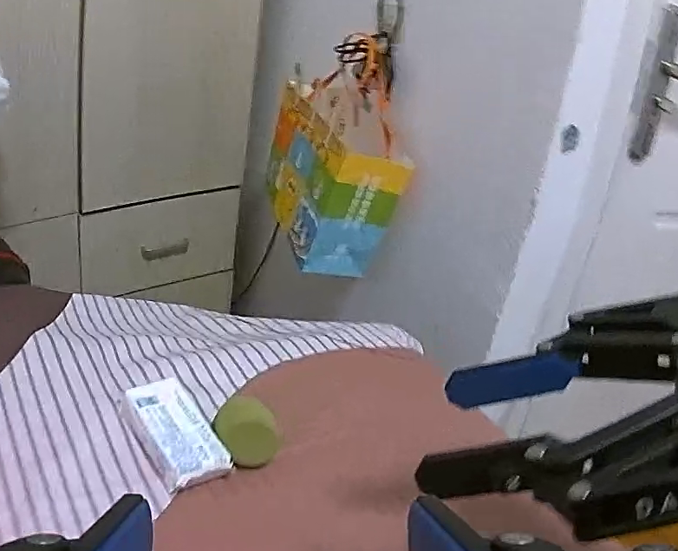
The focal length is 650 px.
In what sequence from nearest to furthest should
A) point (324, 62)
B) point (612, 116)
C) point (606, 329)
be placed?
1. point (606, 329)
2. point (612, 116)
3. point (324, 62)

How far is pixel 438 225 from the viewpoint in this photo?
0.89 meters

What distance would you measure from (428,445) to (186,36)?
34.06 inches

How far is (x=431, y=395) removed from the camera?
1.746 feet

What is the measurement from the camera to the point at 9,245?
39.44 inches

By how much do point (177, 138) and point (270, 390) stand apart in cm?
77.3

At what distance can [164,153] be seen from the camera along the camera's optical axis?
1.14 m

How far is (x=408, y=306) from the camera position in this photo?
965 mm

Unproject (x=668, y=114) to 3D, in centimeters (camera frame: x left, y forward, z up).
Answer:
(-47.4, 82.5, 24.1)

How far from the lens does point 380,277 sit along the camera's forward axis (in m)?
1.01

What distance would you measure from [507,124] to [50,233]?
768 mm

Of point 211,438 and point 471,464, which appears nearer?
point 471,464

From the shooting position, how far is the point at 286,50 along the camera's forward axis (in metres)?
1.14

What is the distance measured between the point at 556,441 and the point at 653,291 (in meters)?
0.94

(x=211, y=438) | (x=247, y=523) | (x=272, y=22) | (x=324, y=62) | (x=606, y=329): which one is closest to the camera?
(x=606, y=329)

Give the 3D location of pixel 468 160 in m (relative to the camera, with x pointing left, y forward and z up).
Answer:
(-0.171, 0.834, 0.153)

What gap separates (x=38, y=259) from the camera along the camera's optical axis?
1.05 m

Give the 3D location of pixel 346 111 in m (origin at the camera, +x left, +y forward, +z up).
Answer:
(-0.013, 0.876, 0.226)

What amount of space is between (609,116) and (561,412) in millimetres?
516

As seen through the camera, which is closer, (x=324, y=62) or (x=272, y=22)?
(x=324, y=62)

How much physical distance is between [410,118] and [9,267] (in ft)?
2.01

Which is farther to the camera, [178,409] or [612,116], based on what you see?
[612,116]

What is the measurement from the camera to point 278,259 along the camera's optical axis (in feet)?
4.18
